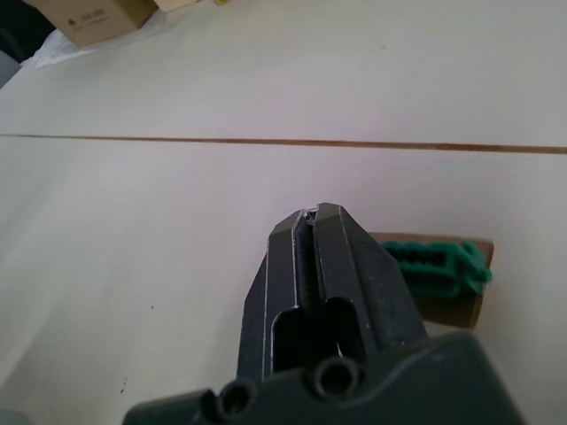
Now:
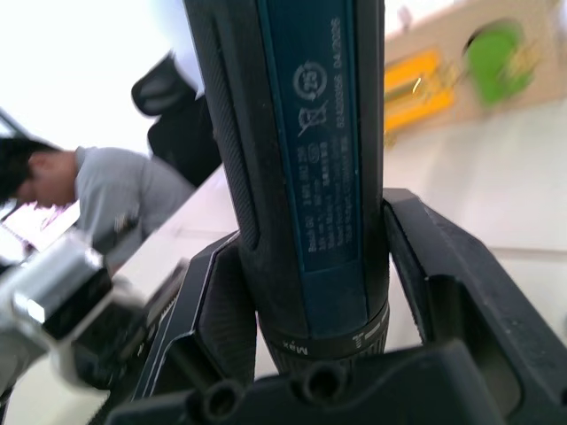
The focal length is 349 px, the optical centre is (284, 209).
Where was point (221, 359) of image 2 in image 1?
on the gripper
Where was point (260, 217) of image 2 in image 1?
moved
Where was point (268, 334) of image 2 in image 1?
on the gripper
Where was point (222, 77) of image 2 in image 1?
moved
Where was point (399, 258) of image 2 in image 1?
on the gripper
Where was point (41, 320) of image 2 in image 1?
out of view
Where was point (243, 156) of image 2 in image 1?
moved
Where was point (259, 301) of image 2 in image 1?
on the gripper
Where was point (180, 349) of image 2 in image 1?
on the gripper
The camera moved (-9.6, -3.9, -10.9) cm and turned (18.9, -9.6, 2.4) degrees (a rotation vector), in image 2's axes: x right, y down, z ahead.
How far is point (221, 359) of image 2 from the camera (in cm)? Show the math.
In image 1: it moves with the camera, so can't triangulate
Estimated depth ≈ 6.4 cm
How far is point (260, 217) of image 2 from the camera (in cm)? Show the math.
In image 1: it moved, so can't triangulate
Estimated depth ≈ 6.5 cm
